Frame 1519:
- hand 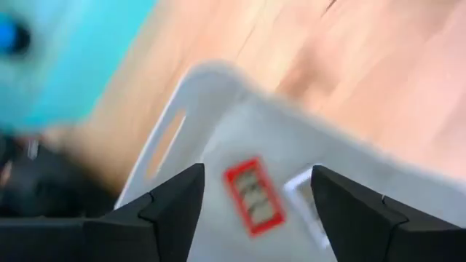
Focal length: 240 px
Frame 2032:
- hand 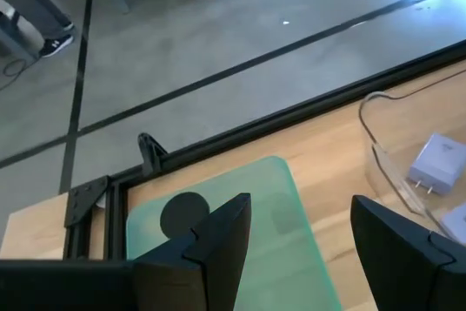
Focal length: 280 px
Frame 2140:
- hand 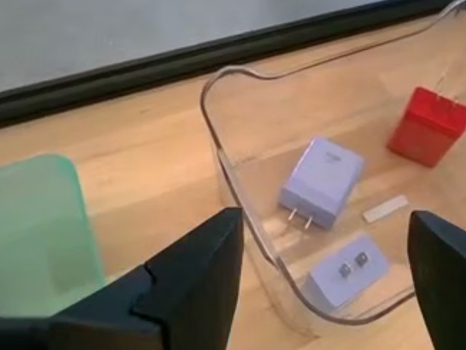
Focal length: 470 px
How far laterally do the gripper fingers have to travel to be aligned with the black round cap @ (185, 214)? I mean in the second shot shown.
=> Left 9.1 centimetres
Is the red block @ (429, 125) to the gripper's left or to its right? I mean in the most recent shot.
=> Right
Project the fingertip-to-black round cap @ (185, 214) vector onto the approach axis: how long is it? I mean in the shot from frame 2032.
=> 12.6 centimetres
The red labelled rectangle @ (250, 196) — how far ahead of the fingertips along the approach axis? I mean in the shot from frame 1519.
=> 8.7 centimetres
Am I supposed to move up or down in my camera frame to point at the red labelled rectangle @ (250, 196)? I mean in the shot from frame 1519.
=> Down
